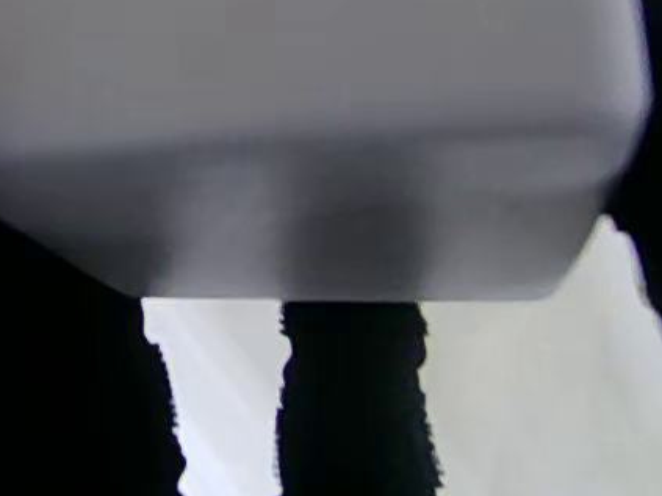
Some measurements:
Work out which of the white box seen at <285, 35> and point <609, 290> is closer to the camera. white box seen at <285, 35>
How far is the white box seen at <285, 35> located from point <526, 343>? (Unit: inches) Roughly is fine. 19
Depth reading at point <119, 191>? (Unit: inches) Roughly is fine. 3
